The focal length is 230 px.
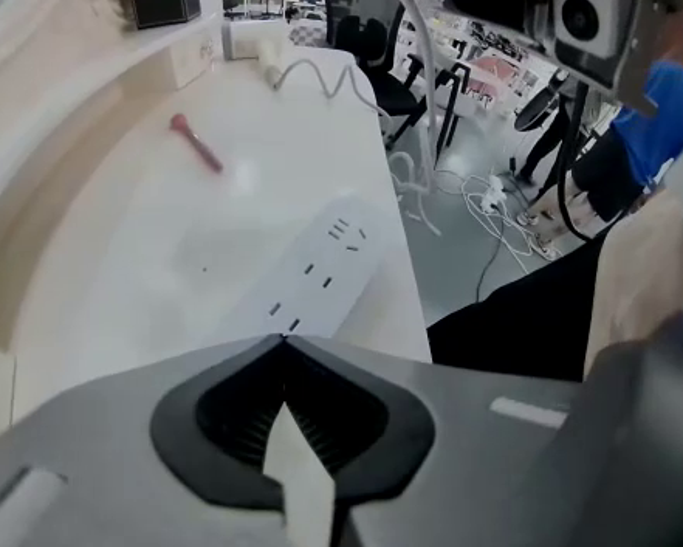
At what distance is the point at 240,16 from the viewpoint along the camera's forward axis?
103.47 inches

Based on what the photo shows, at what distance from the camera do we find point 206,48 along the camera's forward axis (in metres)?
0.239

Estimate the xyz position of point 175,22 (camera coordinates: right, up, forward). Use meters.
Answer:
(-0.230, 0.372, 0.160)

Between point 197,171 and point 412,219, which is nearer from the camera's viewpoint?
point 197,171

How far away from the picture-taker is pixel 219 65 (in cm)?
27.9

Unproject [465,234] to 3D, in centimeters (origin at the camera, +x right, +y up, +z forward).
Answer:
(83.7, 23.0, 152.9)

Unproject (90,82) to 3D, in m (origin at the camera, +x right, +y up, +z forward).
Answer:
(-0.215, 0.160, 0.083)

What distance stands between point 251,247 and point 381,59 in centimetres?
157.4

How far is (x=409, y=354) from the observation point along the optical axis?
17.1 cm

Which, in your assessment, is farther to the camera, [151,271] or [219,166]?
[219,166]

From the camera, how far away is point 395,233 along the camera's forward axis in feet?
0.689

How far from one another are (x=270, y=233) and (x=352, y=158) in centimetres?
13.5

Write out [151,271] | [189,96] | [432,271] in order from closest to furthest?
[151,271] < [189,96] < [432,271]

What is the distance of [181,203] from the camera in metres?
0.167

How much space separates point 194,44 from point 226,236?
35.8 centimetres

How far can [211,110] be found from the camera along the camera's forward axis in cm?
22.5

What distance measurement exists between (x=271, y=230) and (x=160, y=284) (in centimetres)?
9.8

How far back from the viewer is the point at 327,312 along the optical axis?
15.5 cm

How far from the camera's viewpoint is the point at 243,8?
2554mm

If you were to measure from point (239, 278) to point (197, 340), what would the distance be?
52 millimetres

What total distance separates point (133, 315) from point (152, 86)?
13.94 inches

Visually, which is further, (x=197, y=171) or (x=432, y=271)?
(x=432, y=271)

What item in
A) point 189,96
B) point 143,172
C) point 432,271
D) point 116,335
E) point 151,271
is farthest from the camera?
point 432,271
